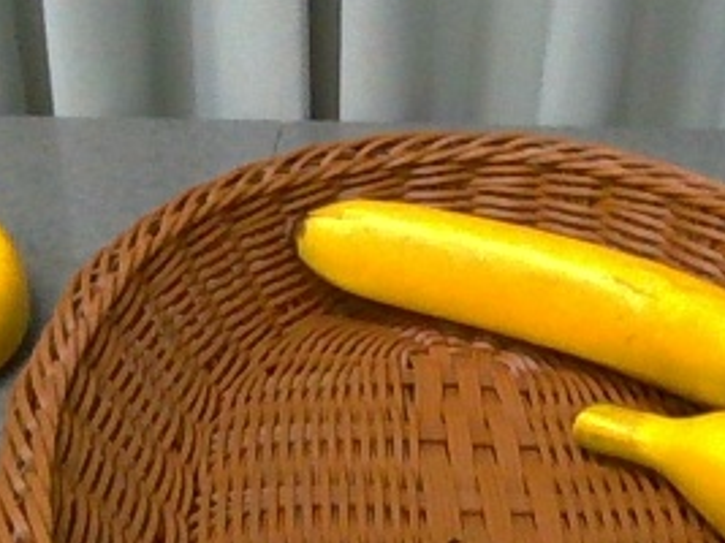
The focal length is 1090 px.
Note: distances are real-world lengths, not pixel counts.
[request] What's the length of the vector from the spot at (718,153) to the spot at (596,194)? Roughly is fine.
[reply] around 23 centimeters
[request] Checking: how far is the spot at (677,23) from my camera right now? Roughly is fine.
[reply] around 65 centimeters
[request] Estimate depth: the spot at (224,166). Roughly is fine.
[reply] around 58 centimeters
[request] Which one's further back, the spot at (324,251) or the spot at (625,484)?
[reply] the spot at (324,251)
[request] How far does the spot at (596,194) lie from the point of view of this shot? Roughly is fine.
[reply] around 42 centimeters
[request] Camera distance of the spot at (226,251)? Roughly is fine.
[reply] around 38 centimeters
